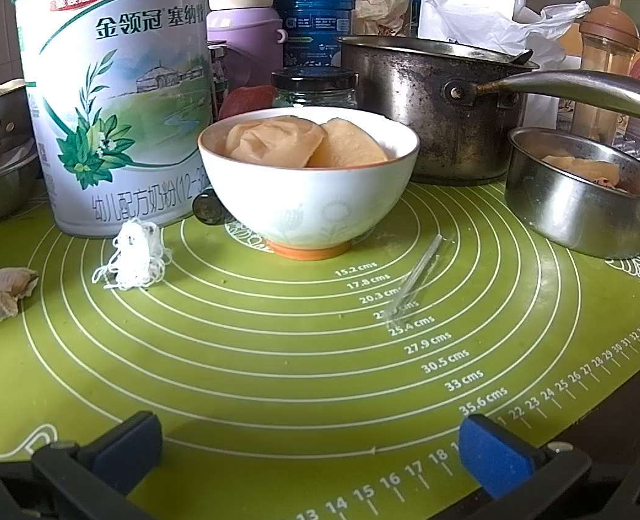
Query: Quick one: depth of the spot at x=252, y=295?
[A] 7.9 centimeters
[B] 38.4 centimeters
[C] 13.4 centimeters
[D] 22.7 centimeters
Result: D
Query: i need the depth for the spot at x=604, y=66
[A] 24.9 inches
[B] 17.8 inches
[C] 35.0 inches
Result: B
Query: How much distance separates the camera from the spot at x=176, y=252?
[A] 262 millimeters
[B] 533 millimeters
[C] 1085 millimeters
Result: A
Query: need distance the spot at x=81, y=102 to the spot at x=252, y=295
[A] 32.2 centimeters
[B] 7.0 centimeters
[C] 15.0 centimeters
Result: C
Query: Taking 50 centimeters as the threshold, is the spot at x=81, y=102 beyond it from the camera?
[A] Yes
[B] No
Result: B
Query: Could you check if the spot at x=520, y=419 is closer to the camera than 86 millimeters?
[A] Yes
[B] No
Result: B
